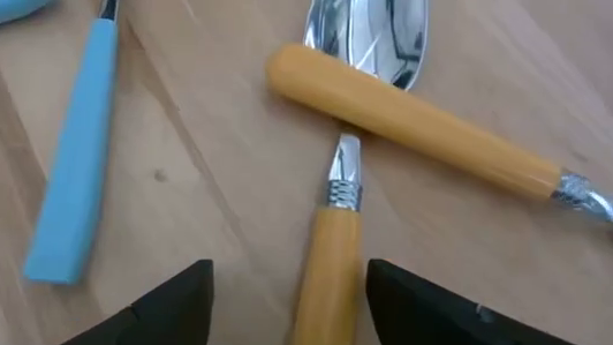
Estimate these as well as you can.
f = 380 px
**Question:** If the gripper drifted off the orange handle at (x=309, y=75) and ended up over the blue handle at (x=70, y=208), which way did it drift, left or right?
**Answer:** left

**Question:** Would you need to add to the blue handle at (x=70, y=208)'s x-coordinate to reach the centre's x?
**Answer:** yes

